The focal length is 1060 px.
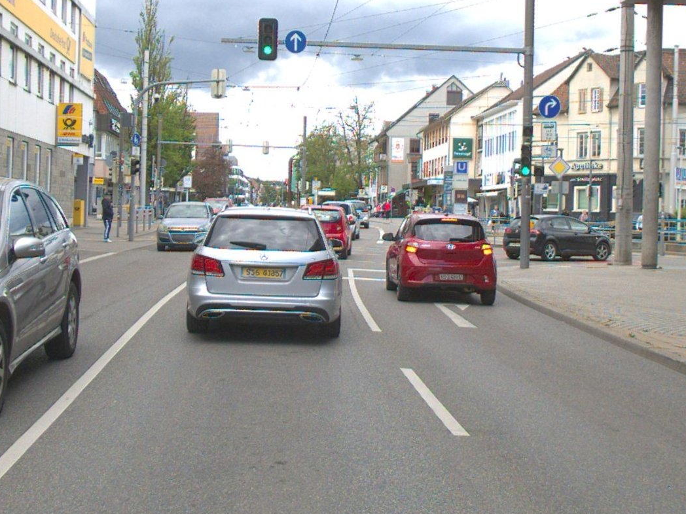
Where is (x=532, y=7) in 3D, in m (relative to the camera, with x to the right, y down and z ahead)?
(5.00, -6.30, 27.90)

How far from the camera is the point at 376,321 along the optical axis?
14484 mm

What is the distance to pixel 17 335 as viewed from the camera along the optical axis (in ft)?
25.5

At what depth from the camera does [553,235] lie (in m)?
34.4

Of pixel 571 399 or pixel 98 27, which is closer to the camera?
pixel 571 399

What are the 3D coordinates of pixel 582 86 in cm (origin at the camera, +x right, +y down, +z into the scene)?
(1782, -1207, 7884)

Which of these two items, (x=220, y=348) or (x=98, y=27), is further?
(x=98, y=27)

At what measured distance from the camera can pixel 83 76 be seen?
49.7m

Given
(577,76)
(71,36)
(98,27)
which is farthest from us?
(577,76)

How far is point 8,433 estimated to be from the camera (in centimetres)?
698

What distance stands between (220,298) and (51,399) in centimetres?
343

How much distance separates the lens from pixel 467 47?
27.9 meters

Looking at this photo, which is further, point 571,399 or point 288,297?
point 288,297

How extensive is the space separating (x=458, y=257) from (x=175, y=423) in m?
10.8

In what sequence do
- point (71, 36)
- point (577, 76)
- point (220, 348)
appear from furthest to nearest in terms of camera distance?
point (577, 76)
point (71, 36)
point (220, 348)

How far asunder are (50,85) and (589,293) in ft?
93.6

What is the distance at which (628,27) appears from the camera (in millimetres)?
31139

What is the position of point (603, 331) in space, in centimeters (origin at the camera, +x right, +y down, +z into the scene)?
(338, 92, 1396)

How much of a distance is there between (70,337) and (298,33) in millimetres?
18327

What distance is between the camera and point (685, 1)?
27968 mm

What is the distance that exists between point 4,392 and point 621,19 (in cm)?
2699

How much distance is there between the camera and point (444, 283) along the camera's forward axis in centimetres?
1769

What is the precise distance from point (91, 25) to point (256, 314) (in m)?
43.2
